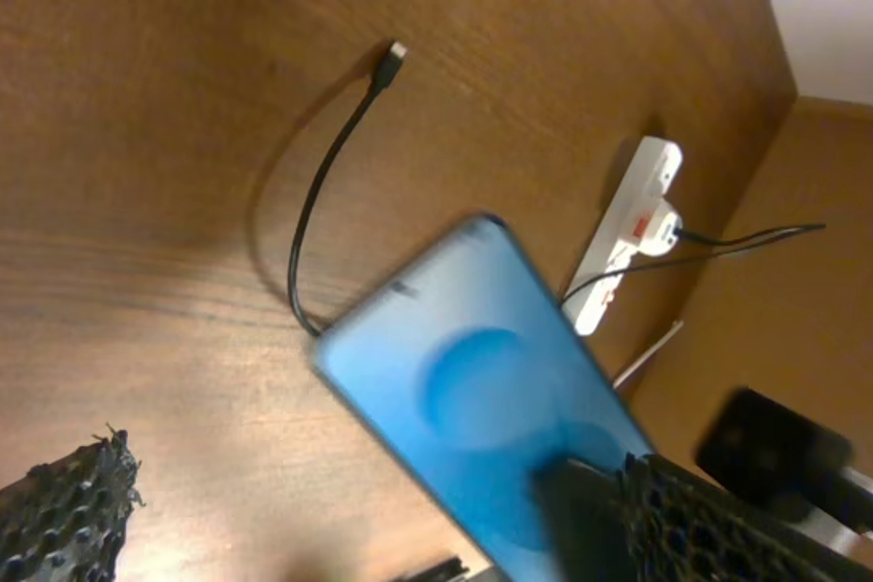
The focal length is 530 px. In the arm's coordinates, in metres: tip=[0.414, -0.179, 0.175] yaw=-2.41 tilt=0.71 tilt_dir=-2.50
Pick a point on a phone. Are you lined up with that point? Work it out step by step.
Phone: at (456, 361)
Spot straight below the gripper: (97, 202)
Offset right in the image ≈ 0.064 m
Offset up in the image ≈ -0.028 m
Image right, in the arm's axes = (cos(yaw), sin(yaw)) = (cos(-2.41), sin(-2.41)) = (-0.744, -0.668)
Image up, in the arm's axes = (-sin(yaw), cos(yaw)) = (0.668, -0.744)
Move = offset right × image right + offset up × image up = 0.064 × (-0.744, -0.668) + (-0.028) × (0.668, -0.744) = (-0.066, -0.022) m
New position = tip + move = (0.414, -0.179) + (-0.066, -0.022) = (0.348, -0.201) m
Length of the move = √((-0.066)² + (-0.022)²) = 0.070 m
Lined up (within 0.02 m)? 0.070 ≥ 0.02, so no
